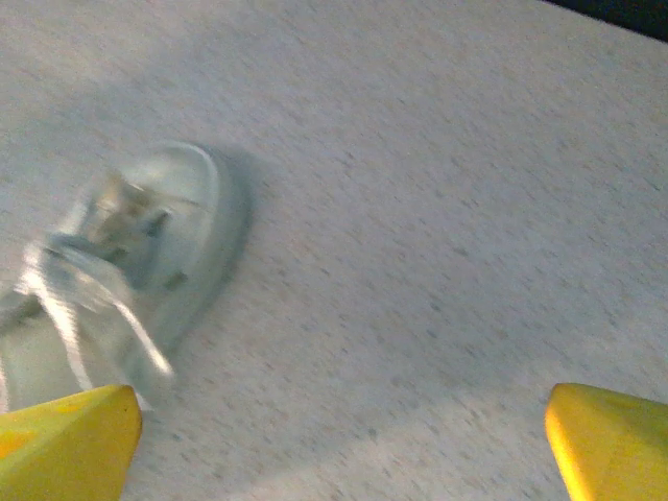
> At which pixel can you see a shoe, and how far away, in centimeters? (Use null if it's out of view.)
(146, 261), 21.6 cm
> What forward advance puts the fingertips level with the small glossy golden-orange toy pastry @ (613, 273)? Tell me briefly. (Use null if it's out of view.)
null
